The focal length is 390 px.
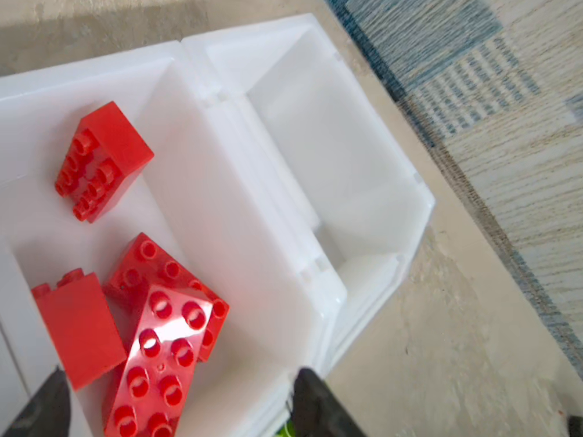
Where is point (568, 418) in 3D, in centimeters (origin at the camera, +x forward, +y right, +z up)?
(44.8, 22.8, -15.7)

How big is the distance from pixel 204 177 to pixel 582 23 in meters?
0.40

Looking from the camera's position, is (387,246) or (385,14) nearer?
(387,246)

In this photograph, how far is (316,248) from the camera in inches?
7.74

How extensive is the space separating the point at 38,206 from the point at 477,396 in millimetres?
356

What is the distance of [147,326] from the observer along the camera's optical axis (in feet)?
0.56

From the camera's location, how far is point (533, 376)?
43.8 centimetres

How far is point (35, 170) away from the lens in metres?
0.18

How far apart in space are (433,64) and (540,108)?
0.348 ft

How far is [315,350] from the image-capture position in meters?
0.20

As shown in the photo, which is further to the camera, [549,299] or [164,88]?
[549,299]

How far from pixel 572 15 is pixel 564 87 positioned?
62 millimetres

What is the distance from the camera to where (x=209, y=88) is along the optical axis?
0.608 ft

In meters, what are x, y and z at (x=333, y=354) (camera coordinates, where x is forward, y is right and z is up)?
(0.234, 0.018, -0.067)

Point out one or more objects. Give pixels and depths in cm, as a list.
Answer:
- mid container (225, 213): 19.6 cm

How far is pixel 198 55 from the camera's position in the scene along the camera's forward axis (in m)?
0.19

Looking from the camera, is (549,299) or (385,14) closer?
(385,14)

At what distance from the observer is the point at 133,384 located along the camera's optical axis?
0.546 ft
